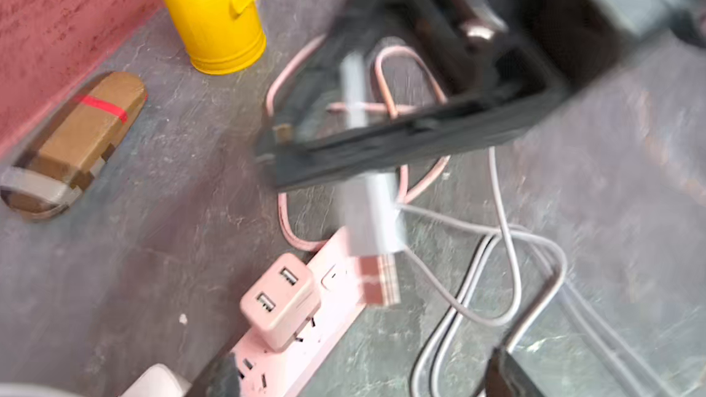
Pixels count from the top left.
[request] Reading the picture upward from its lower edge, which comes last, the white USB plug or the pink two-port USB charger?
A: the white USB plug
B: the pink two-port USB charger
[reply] A
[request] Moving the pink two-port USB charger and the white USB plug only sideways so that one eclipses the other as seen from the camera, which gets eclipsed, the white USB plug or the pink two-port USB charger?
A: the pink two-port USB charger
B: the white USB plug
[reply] A
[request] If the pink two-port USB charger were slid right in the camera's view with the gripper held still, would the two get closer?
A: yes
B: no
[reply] A
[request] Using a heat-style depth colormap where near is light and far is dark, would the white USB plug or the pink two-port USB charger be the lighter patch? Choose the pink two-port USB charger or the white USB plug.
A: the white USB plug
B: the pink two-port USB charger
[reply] A
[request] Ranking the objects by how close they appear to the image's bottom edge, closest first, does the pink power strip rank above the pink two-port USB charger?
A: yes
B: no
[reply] A
